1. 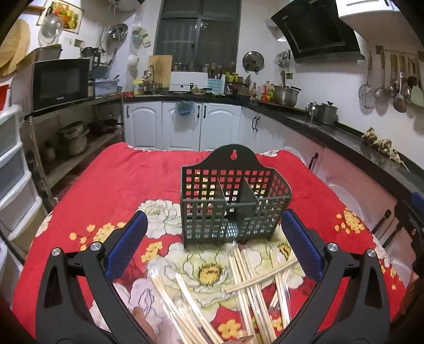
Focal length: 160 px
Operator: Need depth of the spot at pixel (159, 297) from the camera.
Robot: 16.6 centimetres.
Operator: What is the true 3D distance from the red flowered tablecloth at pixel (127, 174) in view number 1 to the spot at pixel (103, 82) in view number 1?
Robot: 119.9 centimetres.
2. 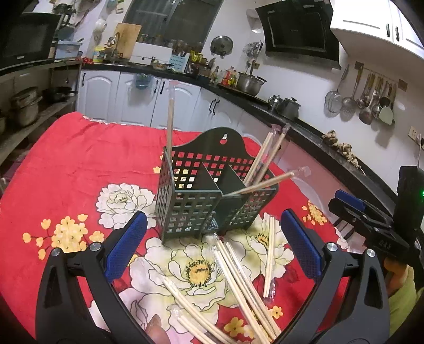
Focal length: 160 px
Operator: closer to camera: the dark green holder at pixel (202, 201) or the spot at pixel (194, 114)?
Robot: The dark green holder at pixel (202, 201).
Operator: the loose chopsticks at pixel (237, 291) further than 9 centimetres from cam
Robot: Yes.
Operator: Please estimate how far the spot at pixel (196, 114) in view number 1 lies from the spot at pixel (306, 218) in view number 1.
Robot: 147.1 centimetres.
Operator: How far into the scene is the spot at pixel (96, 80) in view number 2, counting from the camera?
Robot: 106.0 centimetres.
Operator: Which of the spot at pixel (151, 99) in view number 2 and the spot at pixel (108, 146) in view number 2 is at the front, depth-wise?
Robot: The spot at pixel (108, 146) in view number 2.
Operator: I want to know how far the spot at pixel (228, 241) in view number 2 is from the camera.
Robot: 25.7 centimetres.
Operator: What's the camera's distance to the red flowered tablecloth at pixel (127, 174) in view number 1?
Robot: 43.3 centimetres.
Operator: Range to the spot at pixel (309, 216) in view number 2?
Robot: 38.4 centimetres.
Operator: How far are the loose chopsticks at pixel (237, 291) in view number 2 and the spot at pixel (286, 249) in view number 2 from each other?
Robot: 15.1 centimetres.
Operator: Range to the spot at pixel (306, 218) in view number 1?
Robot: 33.2 centimetres.
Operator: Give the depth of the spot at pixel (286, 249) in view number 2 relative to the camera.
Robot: 27.6 centimetres.
